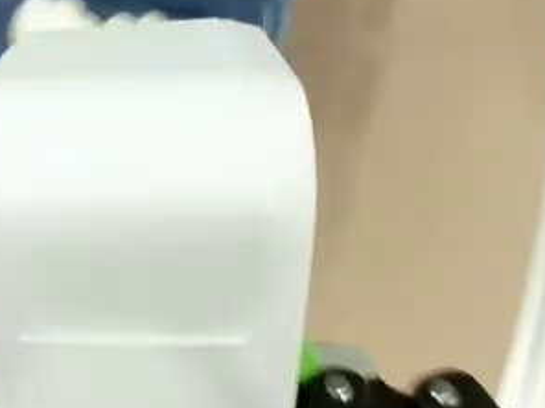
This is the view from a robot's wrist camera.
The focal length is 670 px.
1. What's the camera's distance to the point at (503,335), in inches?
18.9 inches
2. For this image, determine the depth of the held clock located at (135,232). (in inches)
3.2 inches
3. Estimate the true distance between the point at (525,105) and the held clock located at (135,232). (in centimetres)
51.6 centimetres
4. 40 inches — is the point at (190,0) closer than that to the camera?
yes
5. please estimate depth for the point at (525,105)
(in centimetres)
53.5 centimetres
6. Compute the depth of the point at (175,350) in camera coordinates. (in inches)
3.6 inches
